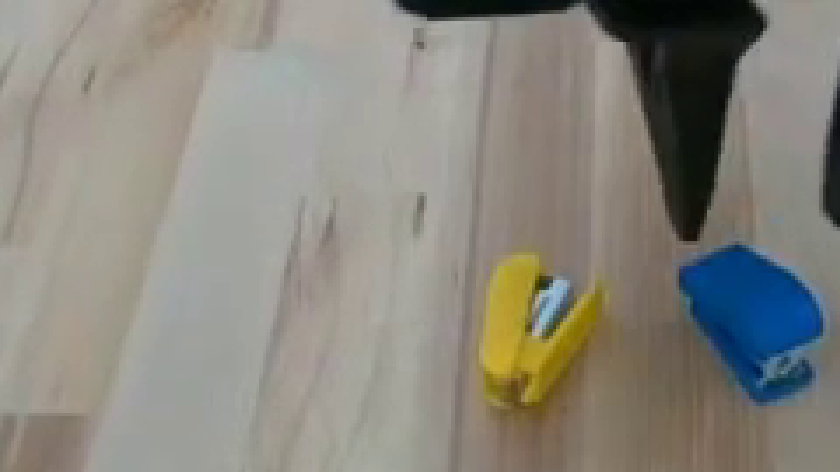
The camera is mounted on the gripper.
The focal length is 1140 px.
Which half of the picture would contain the blue stapler at <750, 319>, left or right, after a flip that keeps the top and bottom edges where they are? Format: JSON
Answer:
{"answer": "left"}
If a printed copy of the photo were rotated by 180 degrees once, where would the blue stapler at <750, 319> be, left or right? Format: JSON
Answer:
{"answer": "left"}
